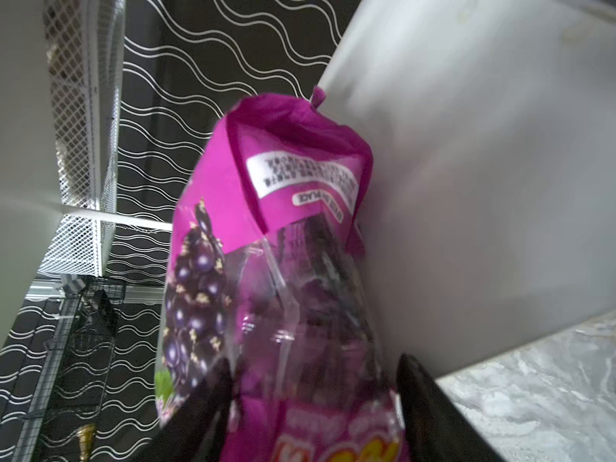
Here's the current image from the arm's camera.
Find how much the pink-purple snack packet at (x=279, y=240) is above or below the end effector axis, per the wrist camera. Give it in millimeters. Positive means up. +44
From the wrist camera, does the pink-purple snack packet at (x=279, y=240) show up left or right of the gripper? left
